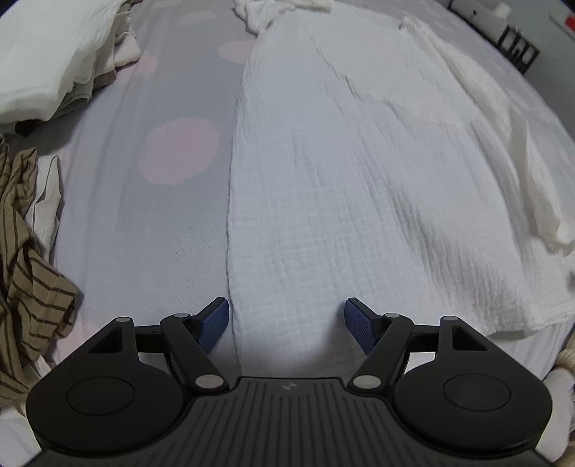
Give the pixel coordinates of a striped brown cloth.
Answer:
[25, 259]

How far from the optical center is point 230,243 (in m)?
0.165

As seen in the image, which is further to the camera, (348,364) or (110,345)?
(348,364)

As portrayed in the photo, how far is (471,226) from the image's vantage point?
187 mm

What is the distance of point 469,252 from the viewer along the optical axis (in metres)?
0.173

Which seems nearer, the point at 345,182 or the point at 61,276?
the point at 61,276

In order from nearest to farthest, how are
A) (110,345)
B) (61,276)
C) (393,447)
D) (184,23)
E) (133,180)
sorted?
(393,447) → (110,345) → (61,276) → (133,180) → (184,23)

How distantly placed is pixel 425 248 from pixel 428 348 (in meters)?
0.106

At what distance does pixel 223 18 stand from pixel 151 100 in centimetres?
23.4

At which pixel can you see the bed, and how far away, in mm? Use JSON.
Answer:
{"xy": [151, 230], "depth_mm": 163}

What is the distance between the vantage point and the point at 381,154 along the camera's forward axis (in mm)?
207

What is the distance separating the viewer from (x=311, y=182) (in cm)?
18.8

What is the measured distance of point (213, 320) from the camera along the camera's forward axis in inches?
4.58

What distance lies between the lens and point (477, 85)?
10.75 inches

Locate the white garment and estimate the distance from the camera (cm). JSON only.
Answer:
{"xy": [359, 187], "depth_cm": 19.1}

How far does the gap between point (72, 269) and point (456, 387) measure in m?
0.220

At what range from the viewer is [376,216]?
18.3 cm

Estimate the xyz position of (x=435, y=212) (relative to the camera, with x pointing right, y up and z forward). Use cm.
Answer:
(11.7, 2.2, 18.9)

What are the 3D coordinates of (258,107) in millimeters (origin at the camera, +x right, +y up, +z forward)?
(-27, 118, 214)

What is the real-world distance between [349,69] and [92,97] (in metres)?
0.304
